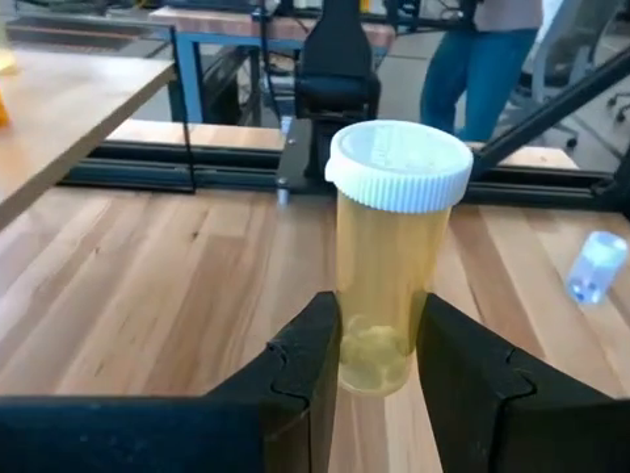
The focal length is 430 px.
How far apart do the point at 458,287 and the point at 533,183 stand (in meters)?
0.23

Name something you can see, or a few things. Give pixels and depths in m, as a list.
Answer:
- yellow bottle (389, 264): 0.085 m

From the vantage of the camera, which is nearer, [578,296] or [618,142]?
[578,296]

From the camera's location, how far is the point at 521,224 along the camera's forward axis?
1.547 ft

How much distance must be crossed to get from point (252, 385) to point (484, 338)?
43 millimetres

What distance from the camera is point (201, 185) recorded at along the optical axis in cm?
51.0

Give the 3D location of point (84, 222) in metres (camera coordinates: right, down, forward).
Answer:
(-0.235, -0.014, 0.452)

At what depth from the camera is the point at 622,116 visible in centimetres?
330.1

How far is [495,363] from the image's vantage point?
6.7cm

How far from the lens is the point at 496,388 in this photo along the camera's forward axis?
0.197 ft

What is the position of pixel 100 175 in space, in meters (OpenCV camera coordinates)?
(-0.246, -0.070, 0.507)

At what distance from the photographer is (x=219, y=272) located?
15.51 inches

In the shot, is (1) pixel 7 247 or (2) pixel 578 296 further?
(1) pixel 7 247

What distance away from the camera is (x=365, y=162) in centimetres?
7.9

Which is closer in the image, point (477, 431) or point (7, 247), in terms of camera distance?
point (477, 431)

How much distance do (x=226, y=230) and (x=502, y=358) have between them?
399mm

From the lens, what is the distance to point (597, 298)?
36.5cm

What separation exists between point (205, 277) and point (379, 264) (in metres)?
0.33
